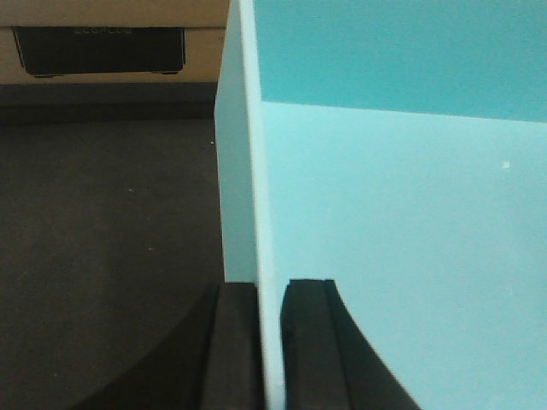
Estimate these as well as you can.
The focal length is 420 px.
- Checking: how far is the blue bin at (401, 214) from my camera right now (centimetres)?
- About 23.6 cm
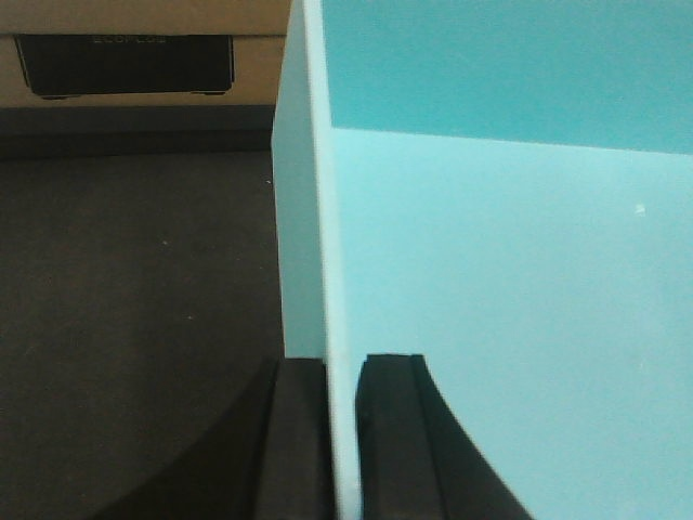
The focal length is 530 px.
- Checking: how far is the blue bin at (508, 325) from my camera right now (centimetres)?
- About 22.4 cm
